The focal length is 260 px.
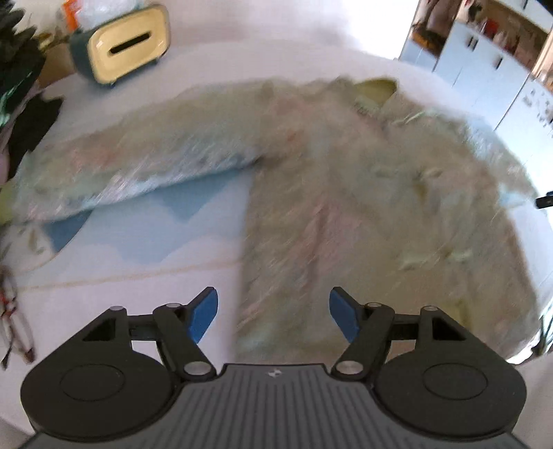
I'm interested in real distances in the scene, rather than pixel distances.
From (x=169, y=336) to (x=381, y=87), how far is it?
1.604 feet

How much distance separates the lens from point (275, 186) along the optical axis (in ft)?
0.834

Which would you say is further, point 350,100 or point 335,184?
point 350,100

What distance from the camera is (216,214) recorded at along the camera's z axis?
0.836ft

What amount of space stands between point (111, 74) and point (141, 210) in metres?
0.291

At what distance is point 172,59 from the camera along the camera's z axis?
41.3 centimetres

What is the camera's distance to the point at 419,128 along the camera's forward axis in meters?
0.373

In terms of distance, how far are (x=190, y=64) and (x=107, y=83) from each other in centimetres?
17.2

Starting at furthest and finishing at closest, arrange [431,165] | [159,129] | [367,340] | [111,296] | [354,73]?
[354,73] → [431,165] → [159,129] → [111,296] → [367,340]

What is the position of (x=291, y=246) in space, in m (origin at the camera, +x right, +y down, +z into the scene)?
(0.012, 0.011, 0.222)

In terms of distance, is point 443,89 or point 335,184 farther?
point 443,89

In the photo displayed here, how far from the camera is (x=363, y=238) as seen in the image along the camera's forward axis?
0.248m

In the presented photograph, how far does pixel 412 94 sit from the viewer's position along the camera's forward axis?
17.81 inches

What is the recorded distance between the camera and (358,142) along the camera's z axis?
0.324m

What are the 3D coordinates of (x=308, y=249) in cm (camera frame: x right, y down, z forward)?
(2.7, 1.5, 22.7)

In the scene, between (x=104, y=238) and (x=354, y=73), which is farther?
(x=354, y=73)

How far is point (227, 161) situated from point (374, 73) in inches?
17.45

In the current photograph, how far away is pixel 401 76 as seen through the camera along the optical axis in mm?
498

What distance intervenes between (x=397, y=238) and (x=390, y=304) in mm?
74

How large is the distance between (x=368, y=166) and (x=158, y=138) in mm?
249

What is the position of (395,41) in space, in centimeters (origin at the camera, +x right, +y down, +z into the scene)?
(65.4, -105.5, 103.0)

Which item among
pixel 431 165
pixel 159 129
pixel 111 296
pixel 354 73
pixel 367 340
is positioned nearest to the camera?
pixel 367 340

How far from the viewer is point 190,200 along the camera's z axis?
0.259 m
